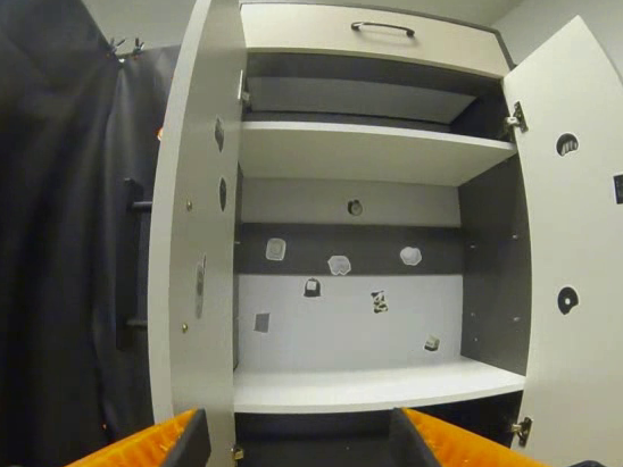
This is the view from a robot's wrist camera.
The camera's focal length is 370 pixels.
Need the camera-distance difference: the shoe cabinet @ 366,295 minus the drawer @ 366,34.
226 mm.
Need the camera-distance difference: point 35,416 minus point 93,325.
-302 mm.
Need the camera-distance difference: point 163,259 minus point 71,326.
-494 mm.
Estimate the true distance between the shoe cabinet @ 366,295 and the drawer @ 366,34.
582 mm.
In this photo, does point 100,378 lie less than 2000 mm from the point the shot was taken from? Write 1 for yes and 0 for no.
1
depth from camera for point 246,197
746 mm.
